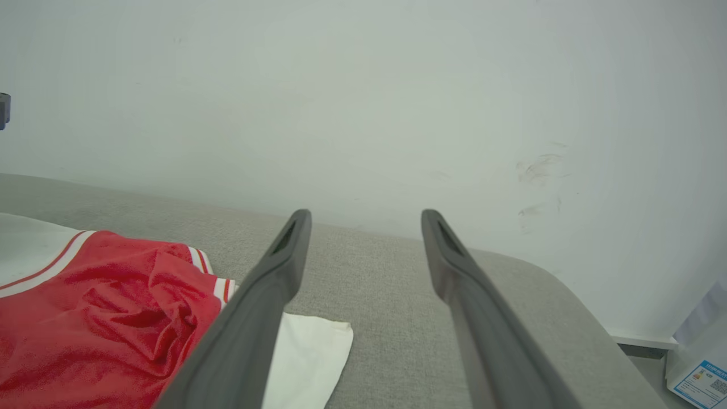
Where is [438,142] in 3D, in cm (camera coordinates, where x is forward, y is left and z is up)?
(54.6, -15.0, 11.4)

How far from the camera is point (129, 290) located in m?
0.233

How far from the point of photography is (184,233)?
355mm

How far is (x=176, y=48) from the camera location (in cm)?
51.9

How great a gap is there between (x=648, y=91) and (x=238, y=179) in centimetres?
82.4

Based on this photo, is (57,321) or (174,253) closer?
(57,321)

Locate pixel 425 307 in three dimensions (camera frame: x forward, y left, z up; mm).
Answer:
(302, -68, -117)

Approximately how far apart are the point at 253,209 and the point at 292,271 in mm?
597

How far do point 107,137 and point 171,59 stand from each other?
10.01 inches

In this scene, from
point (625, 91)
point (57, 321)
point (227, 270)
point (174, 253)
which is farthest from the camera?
point (625, 91)

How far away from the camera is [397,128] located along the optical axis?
54.2cm

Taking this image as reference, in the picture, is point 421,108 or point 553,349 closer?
point 553,349

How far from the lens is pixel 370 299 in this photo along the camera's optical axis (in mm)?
300

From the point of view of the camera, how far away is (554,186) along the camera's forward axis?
55.9 centimetres

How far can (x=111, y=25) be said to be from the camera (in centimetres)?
51.2

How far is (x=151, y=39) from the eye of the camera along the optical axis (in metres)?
0.517

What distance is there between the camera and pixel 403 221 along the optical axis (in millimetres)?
617

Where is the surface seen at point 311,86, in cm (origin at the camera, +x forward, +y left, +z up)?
(52.5, 9.7, 21.7)

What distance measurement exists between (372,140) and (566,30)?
1.255 ft

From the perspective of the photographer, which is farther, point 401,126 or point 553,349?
point 401,126

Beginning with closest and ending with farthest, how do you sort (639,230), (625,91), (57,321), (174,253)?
(57,321), (174,253), (625,91), (639,230)

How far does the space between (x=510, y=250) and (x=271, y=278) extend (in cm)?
66.0

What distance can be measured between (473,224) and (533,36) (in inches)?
14.47
